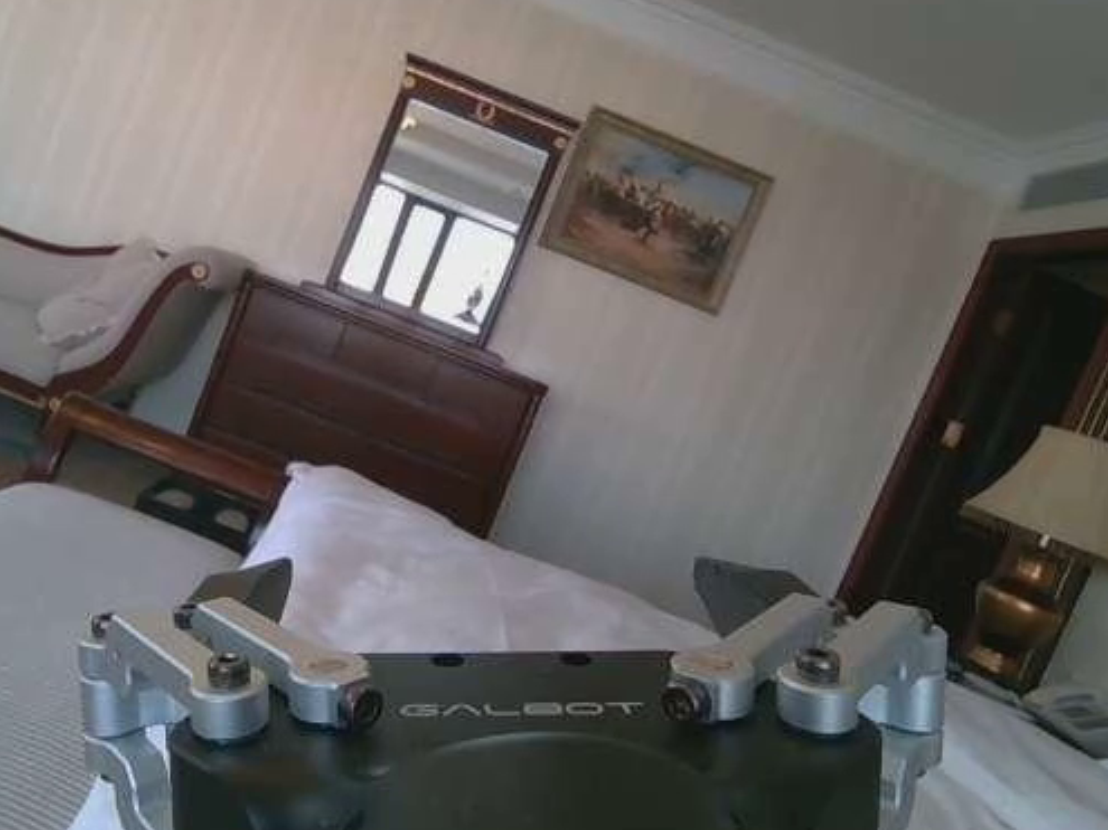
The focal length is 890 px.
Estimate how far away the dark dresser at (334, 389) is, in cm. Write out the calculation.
True size ≈ 113.5 cm
Edges: (219, 346), (517, 457)
Apparent size = √((517 − 219)² + (457 − 346)²) = 318 px
Distance = focal length × true size ÷ apparent size = 890 × 113.5 ÷ 318 = 317.7 cm
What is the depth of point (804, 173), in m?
3.61
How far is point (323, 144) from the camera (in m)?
3.56
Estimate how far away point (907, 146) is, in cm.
361.1
